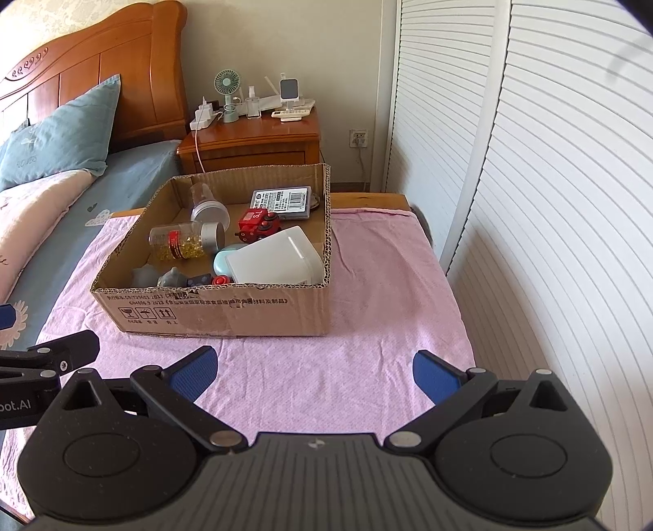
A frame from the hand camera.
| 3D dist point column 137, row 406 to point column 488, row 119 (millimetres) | 626 |
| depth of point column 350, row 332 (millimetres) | 305 |
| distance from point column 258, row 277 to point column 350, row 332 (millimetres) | 107 |
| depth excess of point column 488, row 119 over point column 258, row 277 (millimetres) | 165 |
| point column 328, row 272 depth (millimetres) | 260 |
